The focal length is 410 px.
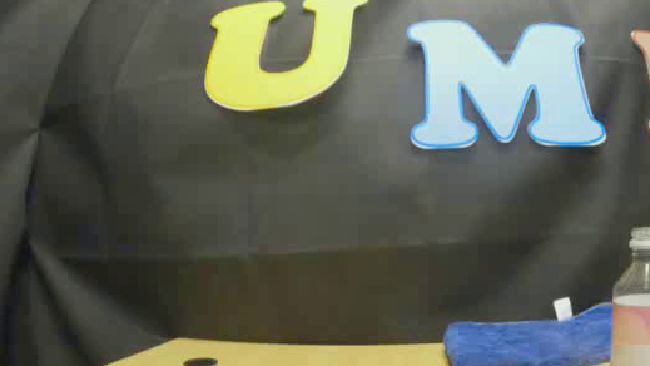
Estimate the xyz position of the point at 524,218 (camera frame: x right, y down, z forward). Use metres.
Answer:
(0.347, 0.066, 0.634)

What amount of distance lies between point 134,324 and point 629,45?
1290 mm

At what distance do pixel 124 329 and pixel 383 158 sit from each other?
69.9cm

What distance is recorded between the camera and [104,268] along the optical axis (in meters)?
0.797

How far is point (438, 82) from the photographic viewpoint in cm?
72.4

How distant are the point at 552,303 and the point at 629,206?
264mm

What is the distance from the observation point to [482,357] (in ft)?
1.451

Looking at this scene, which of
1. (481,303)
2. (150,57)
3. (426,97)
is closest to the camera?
(481,303)

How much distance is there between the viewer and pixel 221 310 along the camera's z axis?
2.458ft

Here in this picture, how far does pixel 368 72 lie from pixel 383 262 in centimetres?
42.0

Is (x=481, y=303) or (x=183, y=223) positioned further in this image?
(x=183, y=223)

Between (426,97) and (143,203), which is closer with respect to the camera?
(426,97)

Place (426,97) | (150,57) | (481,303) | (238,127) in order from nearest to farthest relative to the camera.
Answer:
(481,303)
(426,97)
(238,127)
(150,57)

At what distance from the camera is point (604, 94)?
0.636 meters

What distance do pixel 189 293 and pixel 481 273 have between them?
1.894ft

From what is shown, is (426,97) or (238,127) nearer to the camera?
(426,97)

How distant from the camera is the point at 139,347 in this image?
75.7 cm

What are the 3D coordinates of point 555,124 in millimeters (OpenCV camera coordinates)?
(414, -138, 644)

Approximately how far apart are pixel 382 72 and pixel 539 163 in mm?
362

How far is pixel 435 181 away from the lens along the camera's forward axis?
0.688 m

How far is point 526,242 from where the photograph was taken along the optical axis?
2.057ft

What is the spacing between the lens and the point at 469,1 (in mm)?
757

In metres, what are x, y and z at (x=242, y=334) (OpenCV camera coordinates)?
(-0.181, 0.328, 0.739)
